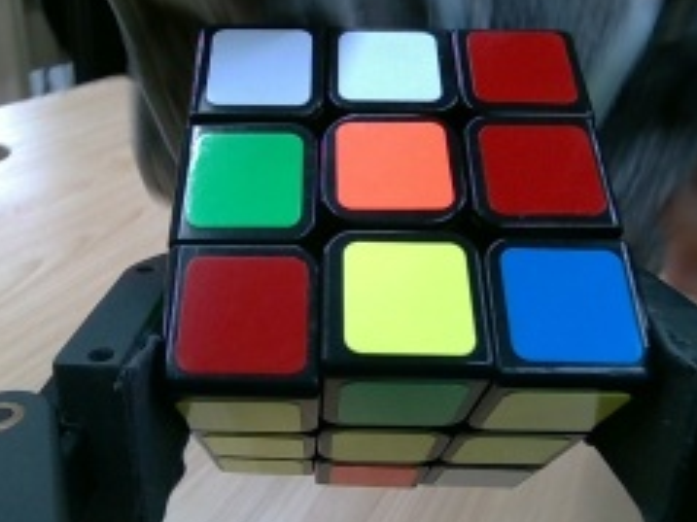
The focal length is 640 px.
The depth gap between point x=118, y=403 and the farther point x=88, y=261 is 0.285 metres.
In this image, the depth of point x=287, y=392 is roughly 0.074 metres.
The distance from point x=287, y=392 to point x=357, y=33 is 0.055 metres.
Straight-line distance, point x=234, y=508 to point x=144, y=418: 0.164 metres.
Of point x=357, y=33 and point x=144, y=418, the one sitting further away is point x=357, y=33.
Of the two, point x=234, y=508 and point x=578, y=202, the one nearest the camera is point x=578, y=202.
